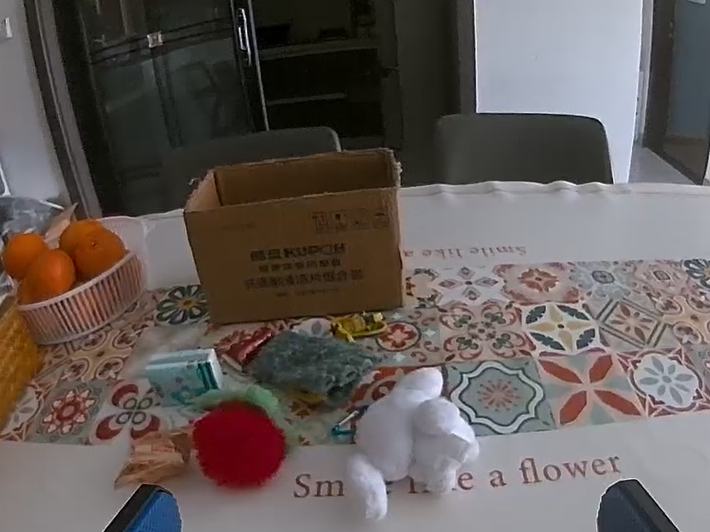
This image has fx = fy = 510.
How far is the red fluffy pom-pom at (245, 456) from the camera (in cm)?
41.2
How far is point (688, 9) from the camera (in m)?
2.664
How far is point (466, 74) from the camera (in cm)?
150.6
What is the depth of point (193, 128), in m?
1.698
